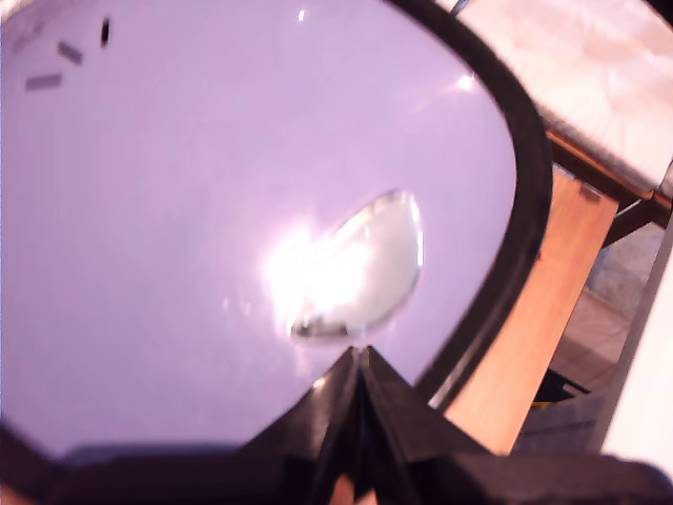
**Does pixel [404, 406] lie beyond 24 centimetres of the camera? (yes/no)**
no

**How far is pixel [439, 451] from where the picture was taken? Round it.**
roughly 8 centimetres

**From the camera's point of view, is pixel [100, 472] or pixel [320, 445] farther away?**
pixel [320, 445]

